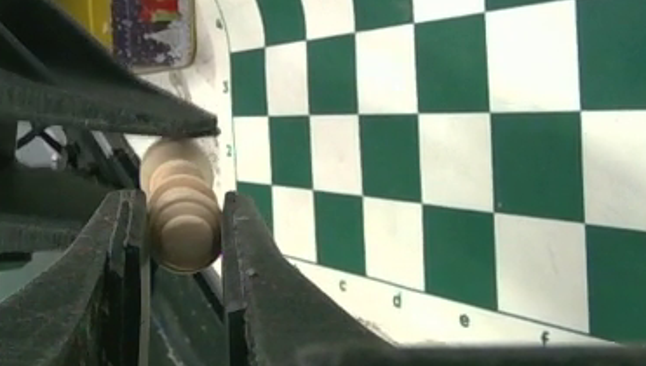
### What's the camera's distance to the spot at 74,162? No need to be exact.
The camera is 63 cm from the spot at 74,162.

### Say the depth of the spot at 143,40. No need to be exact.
About 44 cm from the camera.

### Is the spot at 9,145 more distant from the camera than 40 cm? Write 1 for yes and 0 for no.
0

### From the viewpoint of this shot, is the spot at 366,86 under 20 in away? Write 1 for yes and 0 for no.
1

